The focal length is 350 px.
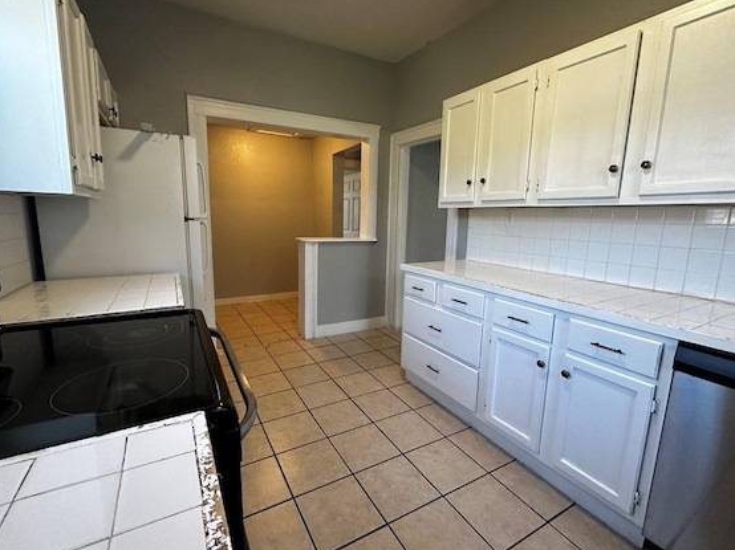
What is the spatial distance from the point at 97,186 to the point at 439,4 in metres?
2.49

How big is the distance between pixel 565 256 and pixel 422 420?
4.30 feet

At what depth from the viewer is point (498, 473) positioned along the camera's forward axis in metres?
1.76

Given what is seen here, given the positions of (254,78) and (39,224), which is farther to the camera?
(254,78)

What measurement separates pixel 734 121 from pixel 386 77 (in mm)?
2799

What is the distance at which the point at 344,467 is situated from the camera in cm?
176

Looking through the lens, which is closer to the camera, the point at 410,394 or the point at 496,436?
the point at 496,436

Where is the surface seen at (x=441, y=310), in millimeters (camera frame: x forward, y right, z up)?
(2192, 455, -223)

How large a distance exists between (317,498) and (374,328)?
91.4 inches

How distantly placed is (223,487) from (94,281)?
1.67 m

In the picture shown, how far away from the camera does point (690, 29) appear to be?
1353mm

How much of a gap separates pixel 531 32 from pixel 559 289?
5.58ft

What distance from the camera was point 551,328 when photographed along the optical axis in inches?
62.4

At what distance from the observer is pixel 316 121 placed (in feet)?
10.2

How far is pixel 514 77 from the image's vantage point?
1.98 metres

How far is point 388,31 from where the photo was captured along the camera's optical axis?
280cm

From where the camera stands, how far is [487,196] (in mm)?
2195

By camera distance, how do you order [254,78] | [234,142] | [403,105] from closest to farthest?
[254,78] < [403,105] < [234,142]

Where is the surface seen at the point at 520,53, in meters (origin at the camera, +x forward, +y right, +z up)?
(2.31, 1.01, 1.46)

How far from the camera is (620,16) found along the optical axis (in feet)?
5.96

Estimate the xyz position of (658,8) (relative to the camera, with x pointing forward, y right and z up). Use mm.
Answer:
(1683, 1385, 1274)

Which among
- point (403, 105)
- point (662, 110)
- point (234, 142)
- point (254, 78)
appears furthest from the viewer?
point (234, 142)

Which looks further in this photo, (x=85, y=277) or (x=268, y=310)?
(x=268, y=310)
